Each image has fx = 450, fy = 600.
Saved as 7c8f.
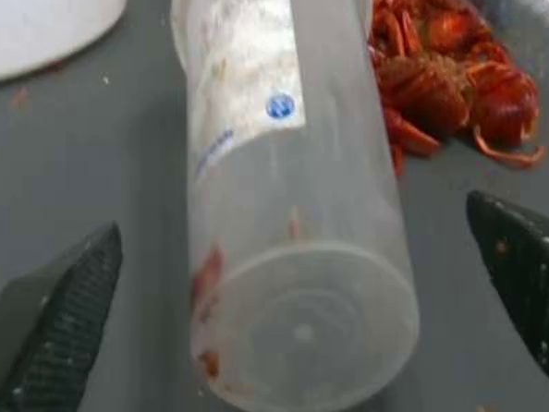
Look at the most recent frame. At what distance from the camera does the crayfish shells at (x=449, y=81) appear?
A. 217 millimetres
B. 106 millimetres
A
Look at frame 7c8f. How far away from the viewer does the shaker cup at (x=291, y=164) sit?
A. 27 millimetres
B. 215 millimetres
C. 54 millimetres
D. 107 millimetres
D
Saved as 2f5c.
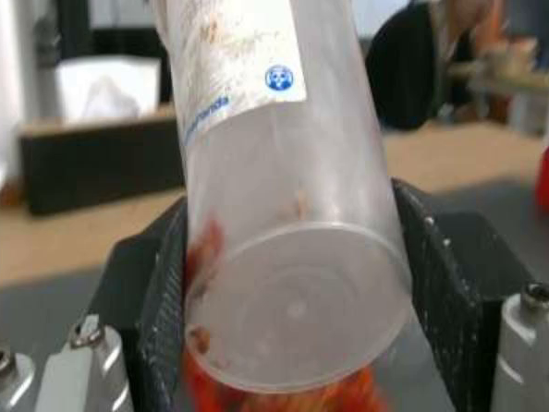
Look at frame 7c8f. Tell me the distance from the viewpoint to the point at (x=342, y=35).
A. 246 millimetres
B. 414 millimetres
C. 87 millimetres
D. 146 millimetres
D
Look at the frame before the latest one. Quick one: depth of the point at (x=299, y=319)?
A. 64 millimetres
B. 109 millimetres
B
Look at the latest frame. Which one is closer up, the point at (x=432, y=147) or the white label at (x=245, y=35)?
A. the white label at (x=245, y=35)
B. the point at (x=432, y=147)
A
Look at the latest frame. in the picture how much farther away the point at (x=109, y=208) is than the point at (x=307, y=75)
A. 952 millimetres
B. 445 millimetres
B
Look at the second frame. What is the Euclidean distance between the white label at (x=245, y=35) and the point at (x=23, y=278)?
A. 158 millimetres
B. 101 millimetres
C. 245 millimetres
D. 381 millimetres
D
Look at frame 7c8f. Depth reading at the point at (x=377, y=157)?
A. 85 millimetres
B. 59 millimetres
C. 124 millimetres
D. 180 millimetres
C
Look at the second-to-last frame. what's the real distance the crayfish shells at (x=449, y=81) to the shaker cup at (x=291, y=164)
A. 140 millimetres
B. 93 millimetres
A
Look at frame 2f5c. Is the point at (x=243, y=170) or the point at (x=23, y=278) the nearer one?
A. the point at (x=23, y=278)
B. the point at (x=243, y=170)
B
